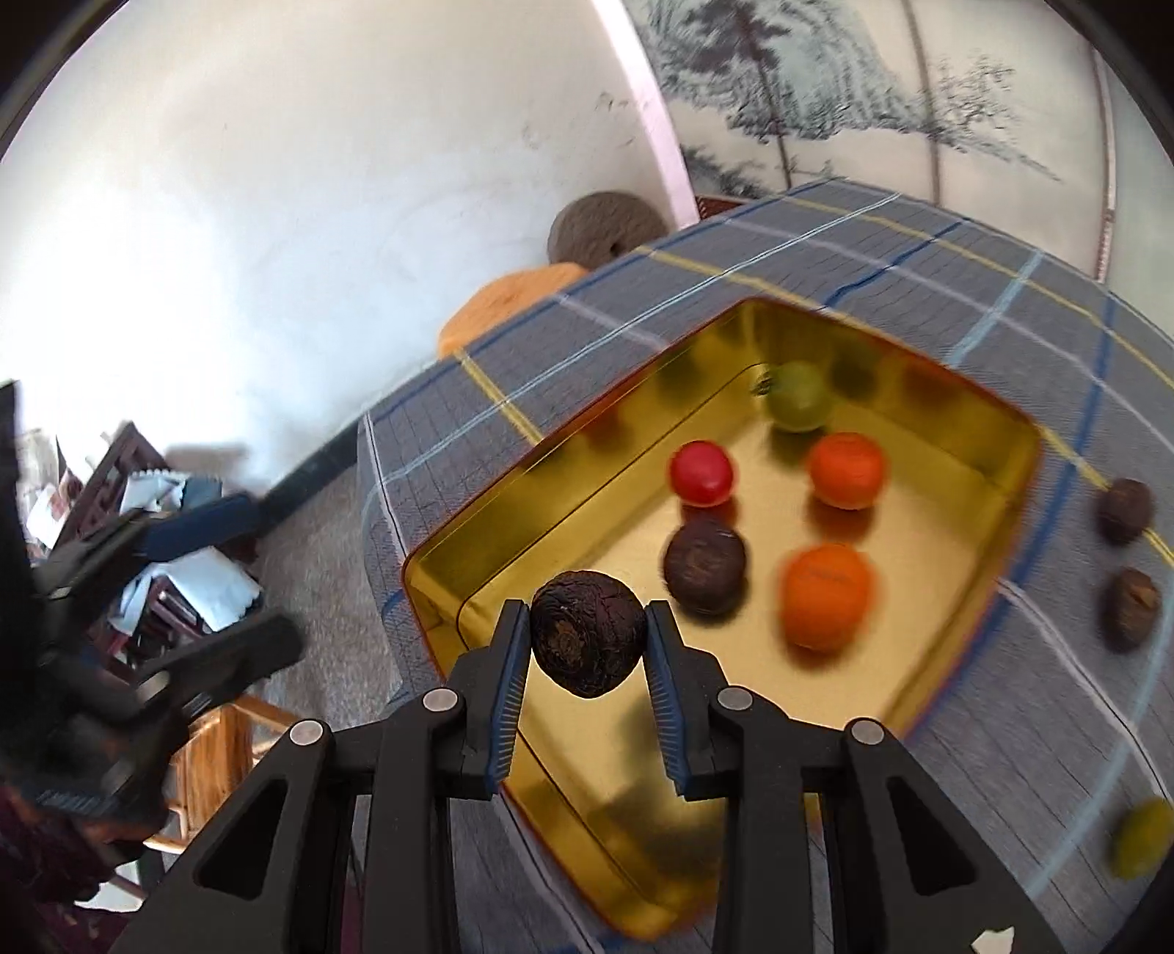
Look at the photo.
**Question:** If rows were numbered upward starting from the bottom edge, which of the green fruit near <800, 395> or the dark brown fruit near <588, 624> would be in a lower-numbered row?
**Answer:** The dark brown fruit.

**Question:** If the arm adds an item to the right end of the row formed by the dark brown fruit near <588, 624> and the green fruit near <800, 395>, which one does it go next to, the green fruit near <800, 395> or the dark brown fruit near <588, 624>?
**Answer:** The green fruit.

